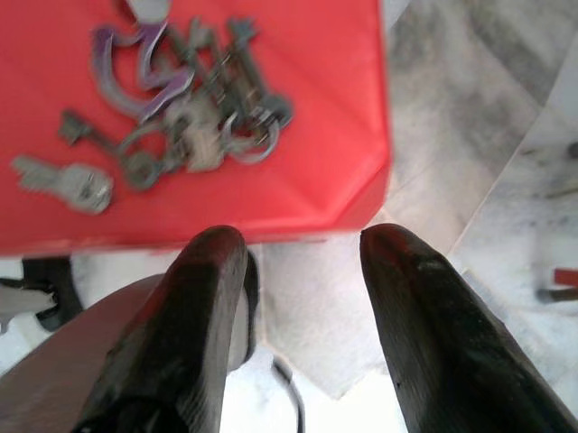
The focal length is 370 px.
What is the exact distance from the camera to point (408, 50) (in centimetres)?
65.1

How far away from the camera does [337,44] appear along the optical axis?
20.2 cm

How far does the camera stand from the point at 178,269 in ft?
0.233

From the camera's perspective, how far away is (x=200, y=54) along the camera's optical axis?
0.656ft

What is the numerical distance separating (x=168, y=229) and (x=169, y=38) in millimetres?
105

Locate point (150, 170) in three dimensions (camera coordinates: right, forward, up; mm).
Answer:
(-73, 193, 22)

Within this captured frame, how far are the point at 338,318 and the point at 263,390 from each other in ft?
0.600

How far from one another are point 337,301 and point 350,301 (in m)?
0.024

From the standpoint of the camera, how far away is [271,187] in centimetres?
20.0

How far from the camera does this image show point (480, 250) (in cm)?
65.6

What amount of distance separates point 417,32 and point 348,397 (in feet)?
2.187

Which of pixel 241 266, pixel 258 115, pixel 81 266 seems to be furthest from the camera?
pixel 81 266

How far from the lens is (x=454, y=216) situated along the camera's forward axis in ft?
2.145

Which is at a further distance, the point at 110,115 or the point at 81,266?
the point at 81,266

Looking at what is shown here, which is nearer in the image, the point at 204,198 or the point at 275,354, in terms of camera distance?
the point at 204,198

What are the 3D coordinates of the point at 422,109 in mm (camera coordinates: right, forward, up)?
(242, 652, 184)

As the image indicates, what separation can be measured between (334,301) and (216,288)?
600mm

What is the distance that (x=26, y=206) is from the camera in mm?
194

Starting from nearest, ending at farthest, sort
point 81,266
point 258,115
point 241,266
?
point 241,266, point 258,115, point 81,266

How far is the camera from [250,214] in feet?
0.656

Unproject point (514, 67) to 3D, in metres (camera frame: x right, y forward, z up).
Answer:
(0.415, 0.660, 0.265)

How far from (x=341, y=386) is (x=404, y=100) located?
0.524 metres

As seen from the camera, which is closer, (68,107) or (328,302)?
(68,107)
